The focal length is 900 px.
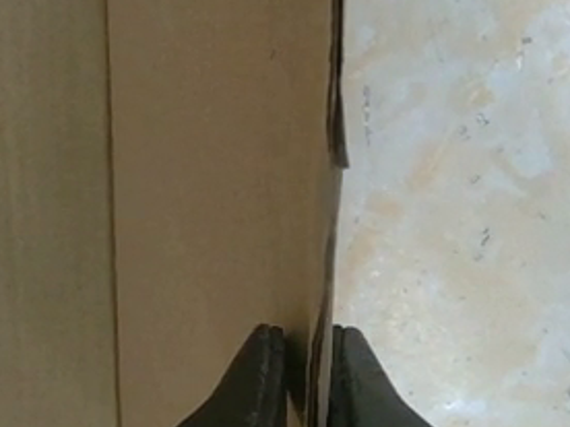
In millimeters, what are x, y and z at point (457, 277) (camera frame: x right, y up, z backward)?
(57, -21, -294)

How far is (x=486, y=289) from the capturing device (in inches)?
11.60

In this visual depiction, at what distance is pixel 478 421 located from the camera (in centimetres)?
30.3

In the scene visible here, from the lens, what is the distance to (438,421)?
0.302 metres

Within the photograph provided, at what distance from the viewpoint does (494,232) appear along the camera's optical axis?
0.291 meters

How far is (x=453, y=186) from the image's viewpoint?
28.9cm

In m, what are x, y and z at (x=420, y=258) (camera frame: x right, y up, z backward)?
(0.044, -0.015, -0.292)

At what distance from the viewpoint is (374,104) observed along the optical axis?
283mm

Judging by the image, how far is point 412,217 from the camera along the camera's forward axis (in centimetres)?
29.0

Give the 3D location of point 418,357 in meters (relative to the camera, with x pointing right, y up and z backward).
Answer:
(0.045, -0.049, -0.298)

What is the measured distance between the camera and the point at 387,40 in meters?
0.280

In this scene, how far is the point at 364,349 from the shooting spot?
0.129m
